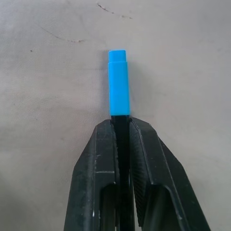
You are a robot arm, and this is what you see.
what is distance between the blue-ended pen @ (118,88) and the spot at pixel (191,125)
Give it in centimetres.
4.3 cm
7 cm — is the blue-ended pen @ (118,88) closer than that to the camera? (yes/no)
No
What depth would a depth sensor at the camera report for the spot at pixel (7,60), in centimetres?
10.2 cm
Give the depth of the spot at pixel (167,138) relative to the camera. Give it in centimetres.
10.1 cm
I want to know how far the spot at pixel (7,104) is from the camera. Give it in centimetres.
9.9 cm
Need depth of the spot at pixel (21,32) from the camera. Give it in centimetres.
10.4 cm
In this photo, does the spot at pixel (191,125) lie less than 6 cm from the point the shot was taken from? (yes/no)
No
